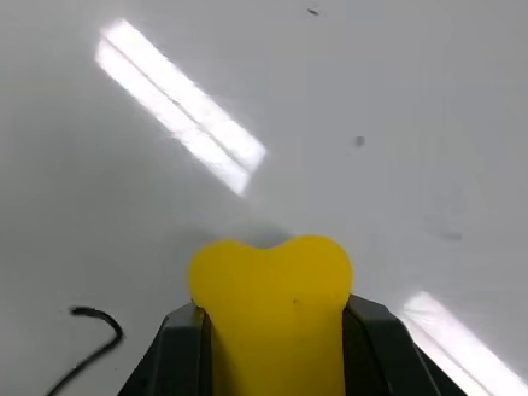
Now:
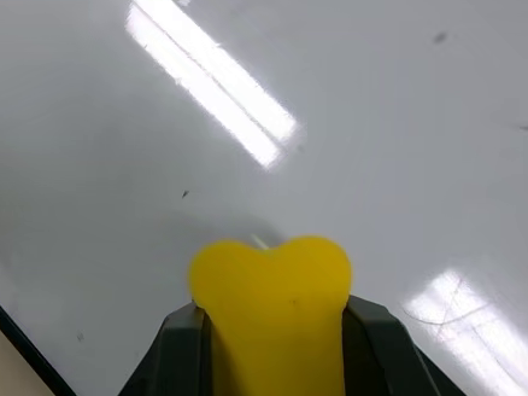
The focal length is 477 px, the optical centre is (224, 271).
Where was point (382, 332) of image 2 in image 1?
on the gripper
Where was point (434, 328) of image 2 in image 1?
hidden
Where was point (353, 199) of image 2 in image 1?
hidden
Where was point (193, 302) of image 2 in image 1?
on the gripper
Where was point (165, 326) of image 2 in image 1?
on the gripper
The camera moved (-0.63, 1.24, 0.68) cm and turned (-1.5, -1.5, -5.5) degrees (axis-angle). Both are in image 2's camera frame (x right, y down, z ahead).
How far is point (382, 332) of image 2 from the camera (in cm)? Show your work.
Match in image 1: it moves with the camera, so can't triangulate
Depth ≈ 7.7 cm
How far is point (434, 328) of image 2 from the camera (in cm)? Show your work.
Match in image 1: hidden, so can't triangulate
Depth ≈ 12.2 cm
